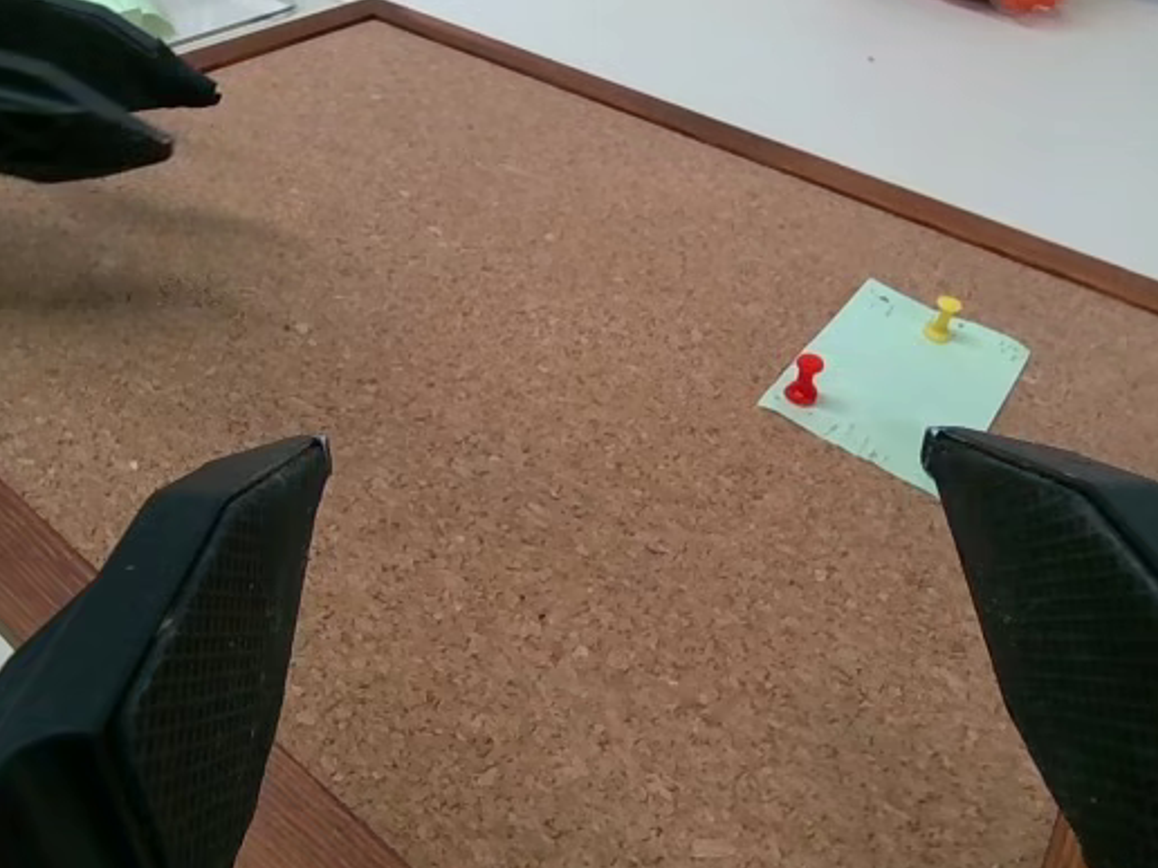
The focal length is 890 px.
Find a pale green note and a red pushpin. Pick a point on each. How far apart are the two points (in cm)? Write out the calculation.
Pale green note: at (889, 382), depth ≈ 23.0 cm
Red pushpin: at (809, 364), depth ≈ 21.5 cm
Difference across the image ≈ 2.6 cm
Depth difference = 23.0 - 21.5 = 1.5 cm
Distance = √(difference across the image² + depth difference²) = √(2.6² + 1.5²) = 3.0 cm
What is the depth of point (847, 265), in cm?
27.3
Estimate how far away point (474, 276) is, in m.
0.254
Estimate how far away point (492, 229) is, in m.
0.274
